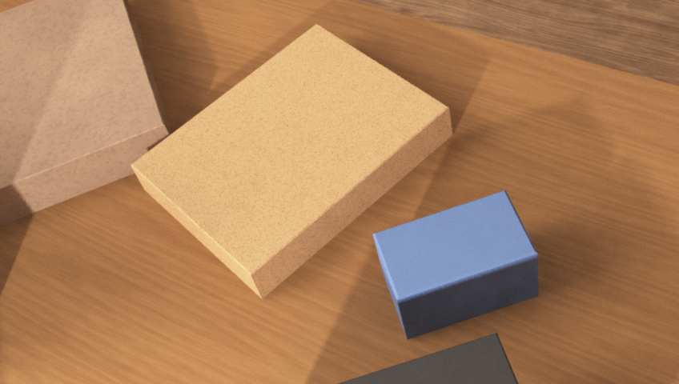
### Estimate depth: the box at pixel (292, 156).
Approximately 60.7 centimetres.

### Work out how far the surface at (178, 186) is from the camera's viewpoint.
Approximately 60.9 centimetres.

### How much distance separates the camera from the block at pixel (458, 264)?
Approximately 51.2 centimetres.

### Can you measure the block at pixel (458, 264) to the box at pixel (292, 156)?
Approximately 14.9 centimetres.

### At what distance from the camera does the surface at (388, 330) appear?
Approximately 54.9 centimetres.

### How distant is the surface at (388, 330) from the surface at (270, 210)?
Approximately 10.6 centimetres.

